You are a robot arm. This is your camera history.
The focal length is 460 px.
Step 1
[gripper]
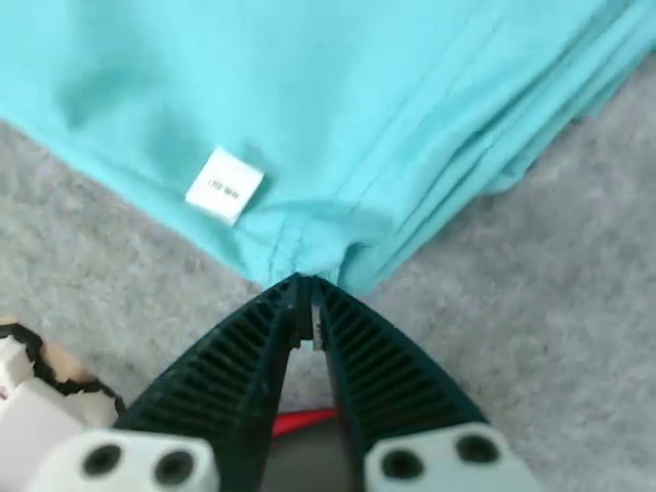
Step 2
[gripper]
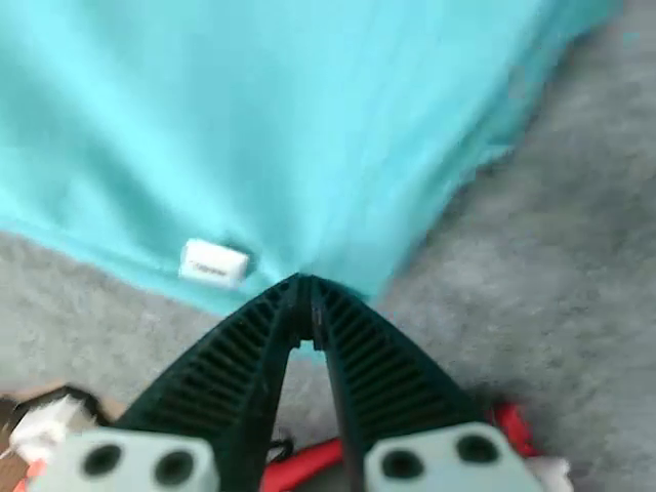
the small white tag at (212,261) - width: 1.0 inches.
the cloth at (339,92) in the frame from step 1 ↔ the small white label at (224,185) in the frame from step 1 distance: 1.9 inches.
